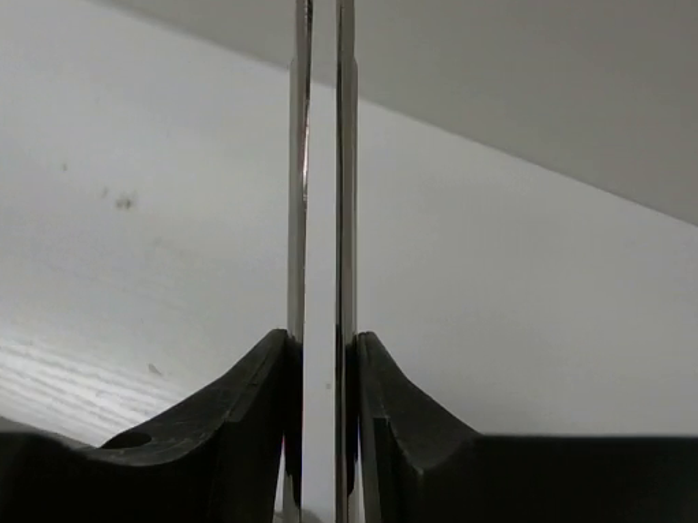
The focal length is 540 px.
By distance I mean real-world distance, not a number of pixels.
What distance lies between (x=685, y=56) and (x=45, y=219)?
412 millimetres

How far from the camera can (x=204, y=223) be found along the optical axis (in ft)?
1.257

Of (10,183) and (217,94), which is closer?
(10,183)

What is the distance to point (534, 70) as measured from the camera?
0.345m

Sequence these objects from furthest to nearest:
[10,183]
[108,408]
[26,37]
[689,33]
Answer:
[26,37]
[10,183]
[108,408]
[689,33]

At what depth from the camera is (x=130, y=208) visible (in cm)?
37.8

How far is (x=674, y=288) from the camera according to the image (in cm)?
42.6

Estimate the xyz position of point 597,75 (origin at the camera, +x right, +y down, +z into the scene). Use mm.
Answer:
(153, -114, 333)

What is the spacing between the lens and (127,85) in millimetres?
406

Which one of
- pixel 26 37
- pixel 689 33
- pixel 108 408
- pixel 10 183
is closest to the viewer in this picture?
pixel 689 33

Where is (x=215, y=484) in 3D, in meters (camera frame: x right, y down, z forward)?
(-0.018, 0.029, 0.069)

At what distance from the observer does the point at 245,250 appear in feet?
1.252

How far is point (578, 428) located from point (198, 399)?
35.6cm

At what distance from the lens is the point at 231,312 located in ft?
1.205

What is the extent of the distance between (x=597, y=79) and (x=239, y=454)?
1.102 feet

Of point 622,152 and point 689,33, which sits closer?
point 689,33

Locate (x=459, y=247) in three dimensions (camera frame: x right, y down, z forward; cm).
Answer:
(8.3, -1.0, 40.8)

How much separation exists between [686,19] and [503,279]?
0.643 ft

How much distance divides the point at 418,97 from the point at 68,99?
26.0cm

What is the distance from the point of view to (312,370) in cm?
35.8

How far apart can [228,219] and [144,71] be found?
137mm

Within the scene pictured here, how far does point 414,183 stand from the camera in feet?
1.371

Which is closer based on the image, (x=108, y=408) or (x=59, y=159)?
(x=108, y=408)
